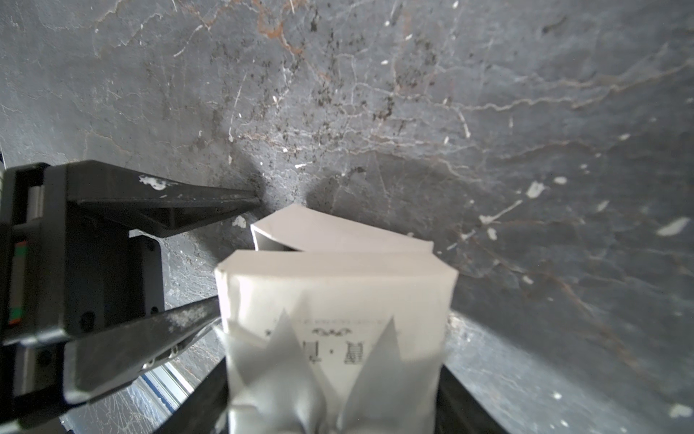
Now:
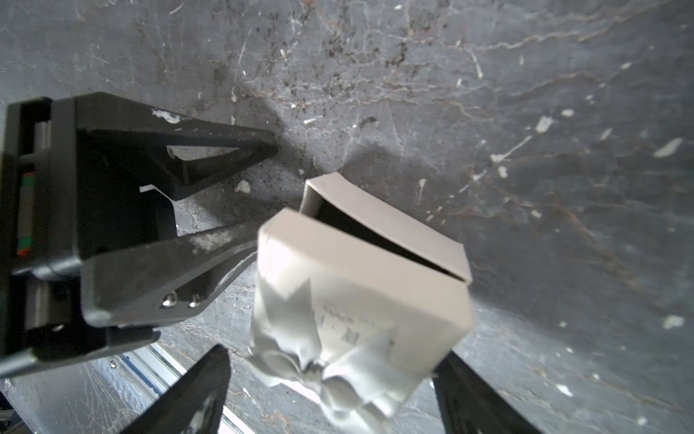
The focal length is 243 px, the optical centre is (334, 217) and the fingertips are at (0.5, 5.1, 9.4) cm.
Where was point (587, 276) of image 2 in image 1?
[583, 351]
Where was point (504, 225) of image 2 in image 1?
[494, 287]
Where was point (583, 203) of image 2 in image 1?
[578, 275]
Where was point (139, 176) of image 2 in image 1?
[127, 225]
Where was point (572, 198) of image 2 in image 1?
[566, 268]
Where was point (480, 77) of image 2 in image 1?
[467, 137]
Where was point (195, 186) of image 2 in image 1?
[181, 228]
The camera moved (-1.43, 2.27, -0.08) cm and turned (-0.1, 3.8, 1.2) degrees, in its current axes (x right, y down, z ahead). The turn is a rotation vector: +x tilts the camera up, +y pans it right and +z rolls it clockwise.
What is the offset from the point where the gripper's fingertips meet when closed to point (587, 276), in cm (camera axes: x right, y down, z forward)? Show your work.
In image 1: (583, 351)
Lens distortion: small
Corrected for the turn = (583, 351) rotated by (0.1, -3.8, -1.2) degrees = (554, 337)
Disparity in y = 337 - 276 = 61 px
Pixels from centre = 337 - 217 = 120 px
Depth = (focal length * move down - pixels from centre * move ahead) / disparity = (243 * 2.27 - 120 * (-0.08)) / 61 = (551.61 - (-9.6)) / 61 = 561.21 / 61 = 9.2 cm
Right of the camera = (x - centre x) * depth / focal length = (587 - 334) * 9.2 / 243 = 9.6 cm
Down from the camera = (y - centre y) * depth / focal length = (276 - 217) * 9.2 / 243 = 2.2 cm
From the fingertips = (right, down, depth) - fingertips = (9.6, 2.2, 9.2) - (0.5, 5.1, 9.4) = (9.1, -2.9, -0.2) cm
Between the fingers? no
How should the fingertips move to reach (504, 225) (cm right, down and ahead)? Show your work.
In image 1: (494, 287)
Lens distortion: small
Corrected for the turn = (494, 287) rotated by (0.1, -3.8, -1.2) degrees = (473, 281)
Disparity in y = 281 - 225 = 56 px
Pixels from centre = 281 - 217 = 64 px
Depth = (focal length * move down - pixels from centre * move ahead) / disparity = (243 * 2.27 - 64 * (-0.08)) / 56 = (551.61 - (-5.12)) / 56 = 556.73 / 56 = 9.9 cm
Right of the camera = (x - centre x) * depth / focal length = (504 - 334) * 9.9 / 243 = 6.9 cm
Down from the camera = (y - centre y) * depth / focal length = (225 - 217) * 9.9 / 243 = 0.3 cm
From the fingertips = (right, down, depth) - fingertips = (6.9, 0.3, 9.9) - (0.5, 5.1, 9.4) = (6.4, -4.8, 0.5) cm
Between the fingers? no
